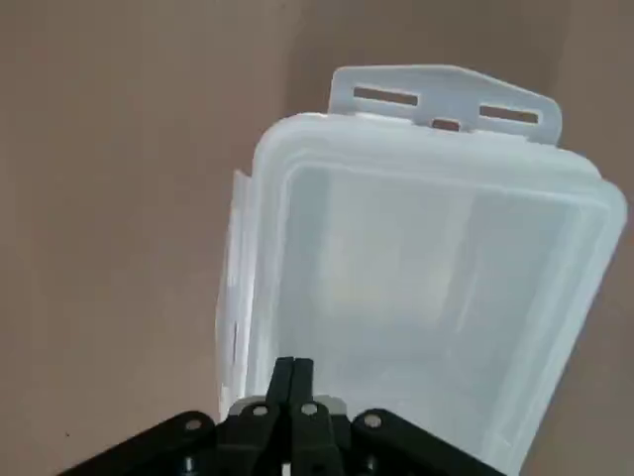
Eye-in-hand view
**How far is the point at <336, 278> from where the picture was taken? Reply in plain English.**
I'd estimate 25.7 centimetres.

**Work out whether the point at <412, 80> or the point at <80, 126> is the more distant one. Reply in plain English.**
The farther one is the point at <80, 126>.

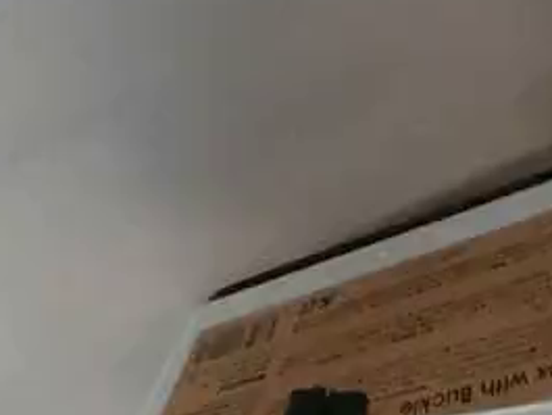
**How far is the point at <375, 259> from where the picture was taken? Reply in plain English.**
I'd estimate 23.8 centimetres.

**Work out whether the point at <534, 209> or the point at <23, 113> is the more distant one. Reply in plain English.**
The farther one is the point at <23, 113>.

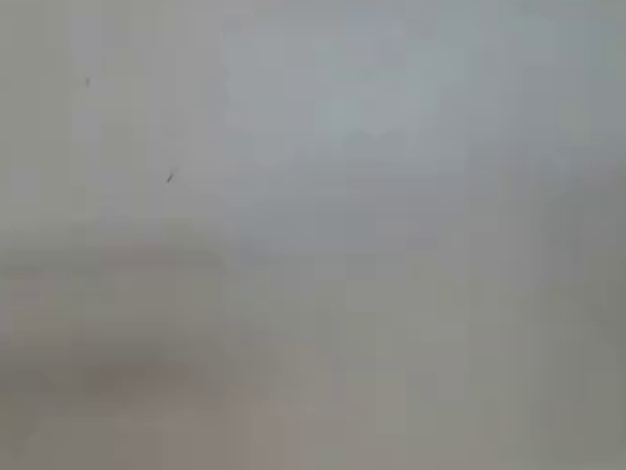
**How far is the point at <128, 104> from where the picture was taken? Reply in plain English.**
I'd estimate 56.7 centimetres.

